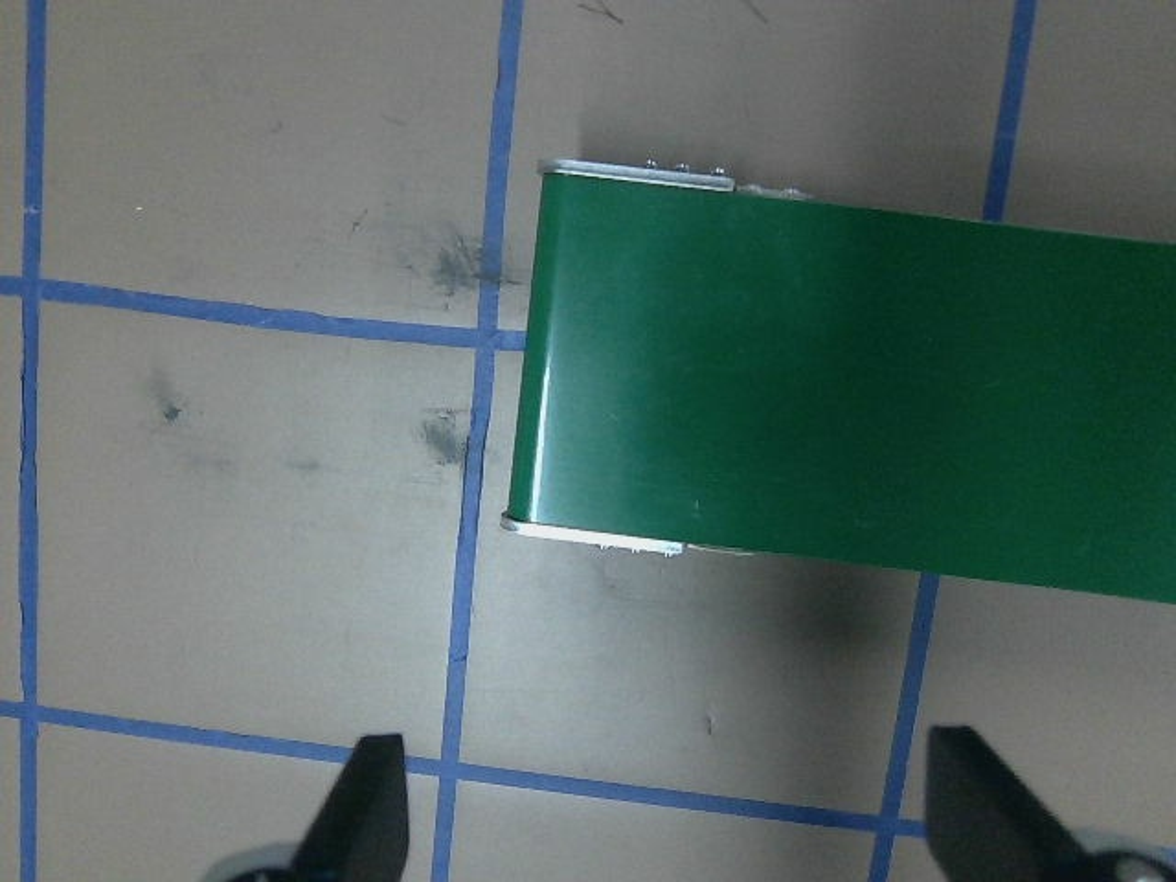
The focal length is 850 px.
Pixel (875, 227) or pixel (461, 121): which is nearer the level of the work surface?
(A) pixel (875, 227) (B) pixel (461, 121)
B
